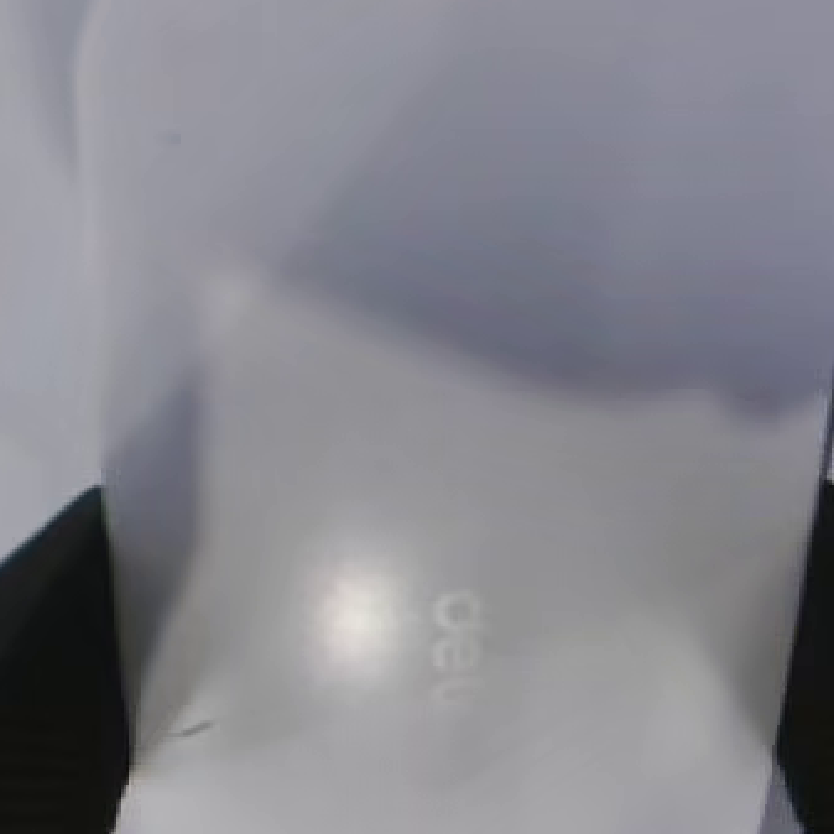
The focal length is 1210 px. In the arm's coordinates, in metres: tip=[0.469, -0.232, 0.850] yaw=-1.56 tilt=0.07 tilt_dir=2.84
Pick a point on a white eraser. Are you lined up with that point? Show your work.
White eraser: at (459, 199)
Spot straight below the gripper: (451, 558)
Error right in the picture ~ 0.000 m
Error up in the picture ~ 0.042 m
Picture right, in the arm's axes = (cos(yaw), sin(yaw)) = (cos(-1.56), sin(-1.56)) = (0.011, -1.000)
Picture up, in the arm's axes = (-sin(yaw), cos(yaw)) = (1.000, 0.011)
Move = error right * picture right + error up * picture up = 0.000 * (0.011, -1.000) + 0.042 * (1.000, 0.011) = (0.042, 0.000) m
Target = tip + move = (0.469, -0.232) + (0.042, 0.000) = (0.511, -0.232) m
Length of the move = sqrt(0.042**2 + 0.000**2) = 0.042 m
Lined up (within 0.02 m)? 0.042 >= 0.02, so no
